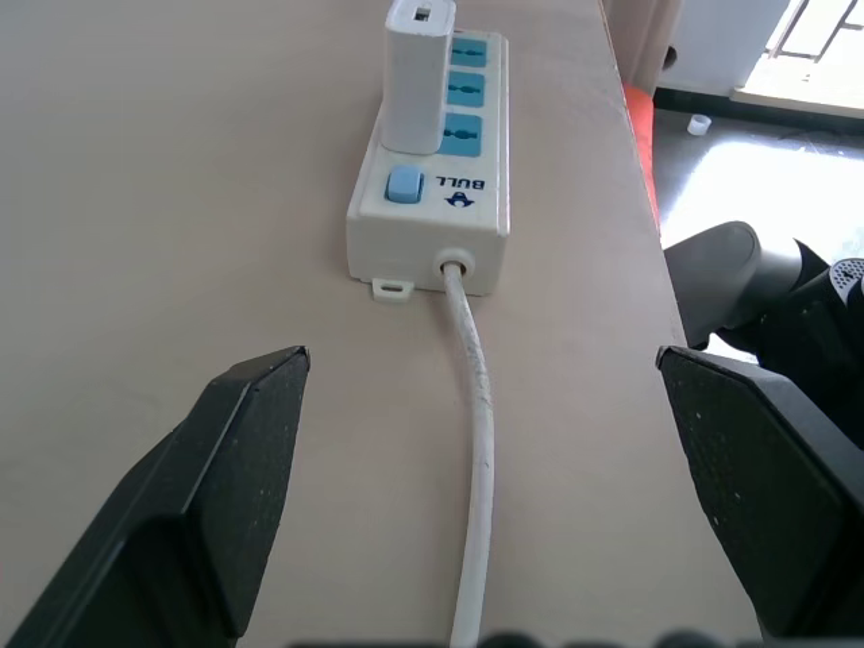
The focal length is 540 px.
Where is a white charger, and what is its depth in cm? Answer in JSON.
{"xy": [416, 76], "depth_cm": 18.3}
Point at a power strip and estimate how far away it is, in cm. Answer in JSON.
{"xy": [434, 177], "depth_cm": 19.4}
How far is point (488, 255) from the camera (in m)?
0.188
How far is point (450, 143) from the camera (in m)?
0.207
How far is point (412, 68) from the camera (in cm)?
18.1
